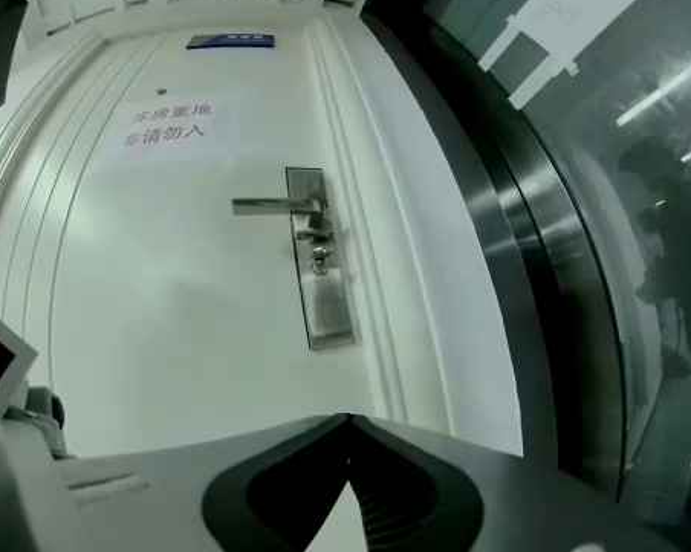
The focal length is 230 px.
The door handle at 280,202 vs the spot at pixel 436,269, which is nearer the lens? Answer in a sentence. Of the two, the door handle at 280,202 and the spot at pixel 436,269, the one nearest the camera is the door handle at 280,202.
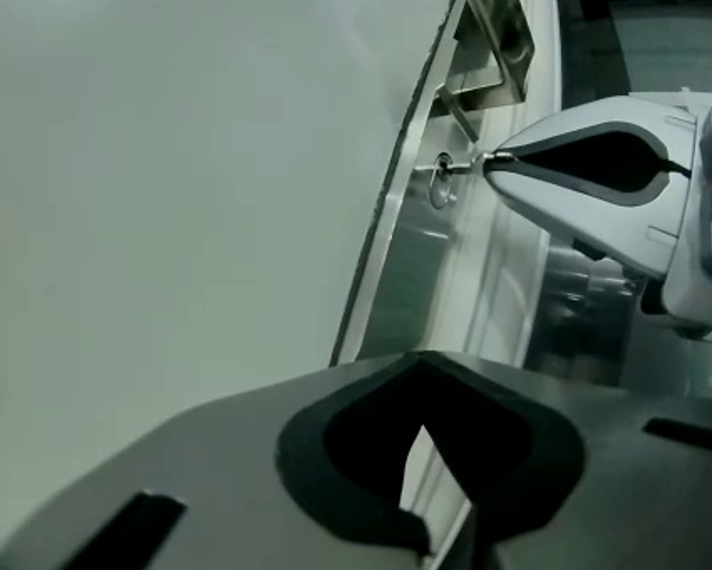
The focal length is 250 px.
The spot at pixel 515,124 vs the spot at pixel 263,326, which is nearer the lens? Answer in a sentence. Of the two, the spot at pixel 515,124 and the spot at pixel 263,326, the one nearest the camera is the spot at pixel 263,326.
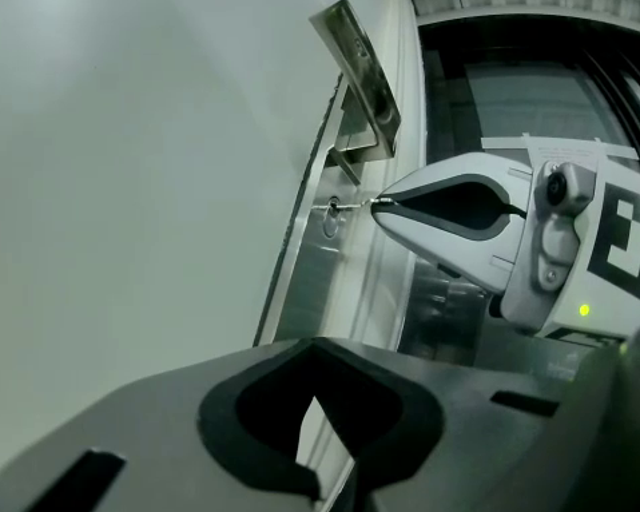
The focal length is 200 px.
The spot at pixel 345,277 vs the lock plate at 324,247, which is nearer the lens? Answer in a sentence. Of the two, the spot at pixel 345,277 and the lock plate at 324,247, the one nearest the camera is the lock plate at 324,247.
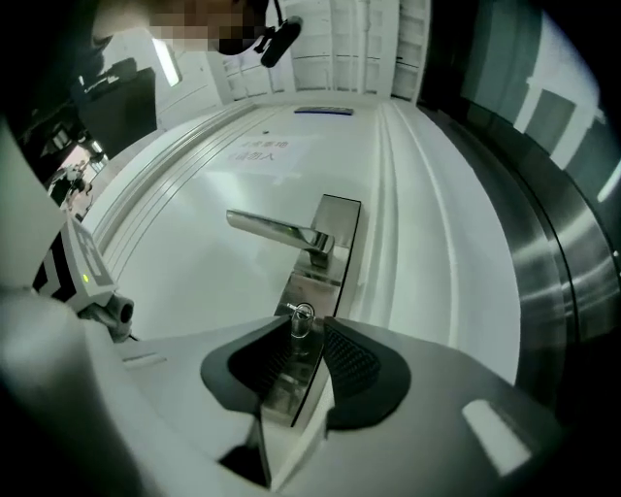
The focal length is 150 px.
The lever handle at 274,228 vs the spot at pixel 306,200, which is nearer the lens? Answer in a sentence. Of the two, the lever handle at 274,228 and the spot at pixel 306,200, the one nearest the camera is the lever handle at 274,228.
